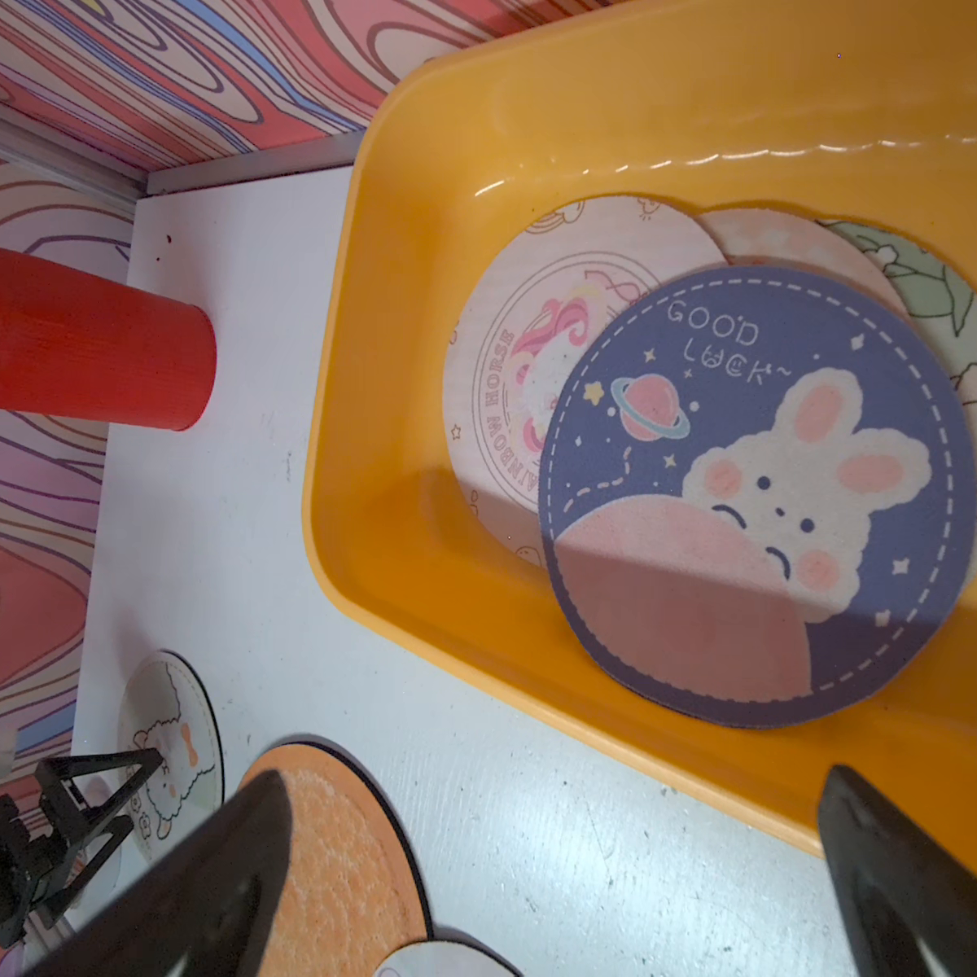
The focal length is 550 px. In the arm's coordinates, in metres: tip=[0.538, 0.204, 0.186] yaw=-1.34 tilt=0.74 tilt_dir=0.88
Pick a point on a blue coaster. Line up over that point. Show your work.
Blue coaster: pixel (756, 497)
Where the gripper would land: (744, 660)
Gap right in the image ~ 0.006 m
Gap up in the image ~ 0.063 m
Image right, in the arm's axes = (cos(yaw), sin(yaw)) = (cos(-1.34), sin(-1.34)) = (0.229, -0.973)
Image up, in the arm's axes = (-sin(yaw), cos(yaw)) = (0.973, 0.229)
Move = gap right * image right + gap up * image up = 0.006 * (0.229, -0.973) + 0.063 * (0.973, 0.229) = (0.063, 0.009) m
Target = tip + move = (0.538, 0.204) + (0.063, 0.009) = (0.601, 0.213) m
Length of the move = sqrt(0.063**2 + 0.009**2) = 0.064 m
Lined up already (within 0.02 m)? 0.064 >= 0.02, so no
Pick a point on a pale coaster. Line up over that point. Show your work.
Pale coaster: pixel (604, 249)
Where the gripper would land: (744, 660)
Gap right in the image ~ -0.066 m
Gap up in the image ~ 0.185 m
Image right, in the arm's axes = (cos(yaw), sin(yaw)) = (cos(-1.34), sin(-1.34)) = (0.229, -0.973)
Image up, in the arm's axes = (-sin(yaw), cos(yaw)) = (0.973, 0.229)
Move = gap right * image right + gap up * image up = -0.066 * (0.229, -0.973) + 0.185 * (0.973, 0.229) = (0.165, 0.107) m
Target = tip + move = (0.538, 0.204) + (0.165, 0.107) = (0.703, 0.311) m
Length of the move = sqrt(0.165**2 + 0.107**2) = 0.197 m
Lined up already (within 0.02 m)? 0.197 >= 0.02, so no
